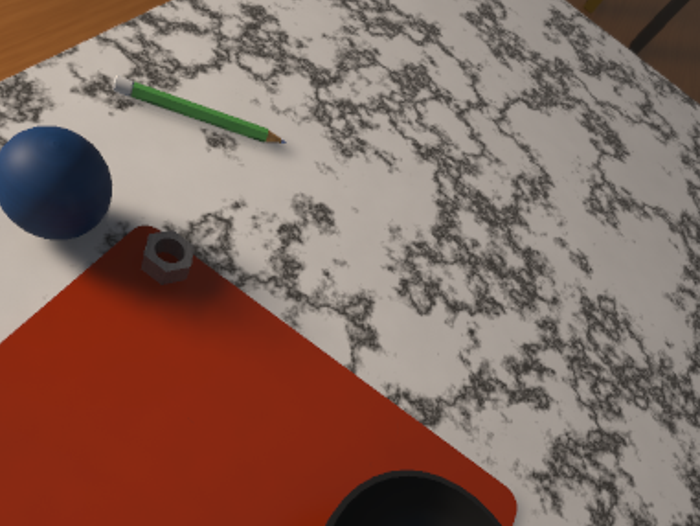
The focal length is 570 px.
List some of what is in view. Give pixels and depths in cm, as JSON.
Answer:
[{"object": "nut", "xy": [169, 247], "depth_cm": 32.5}, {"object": "pencil", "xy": [193, 111], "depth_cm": 39.7}, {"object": "ball", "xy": [52, 182], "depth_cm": 26.4}]

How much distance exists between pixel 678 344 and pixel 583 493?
20.5cm

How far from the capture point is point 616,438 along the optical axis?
0.409 m

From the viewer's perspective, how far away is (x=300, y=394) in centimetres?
31.4

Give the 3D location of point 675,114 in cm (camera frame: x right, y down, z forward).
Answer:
(40.4, -17.8, 79.2)

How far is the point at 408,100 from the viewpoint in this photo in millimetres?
539

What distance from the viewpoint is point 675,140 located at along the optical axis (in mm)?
747

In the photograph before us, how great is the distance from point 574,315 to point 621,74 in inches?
17.80

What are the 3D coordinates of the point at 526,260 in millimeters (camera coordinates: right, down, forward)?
(140, 1, 481)

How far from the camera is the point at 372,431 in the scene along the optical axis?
1.053ft

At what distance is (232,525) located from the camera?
25.6 cm

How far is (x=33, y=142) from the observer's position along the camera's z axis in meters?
0.267

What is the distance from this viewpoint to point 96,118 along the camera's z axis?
36.5cm
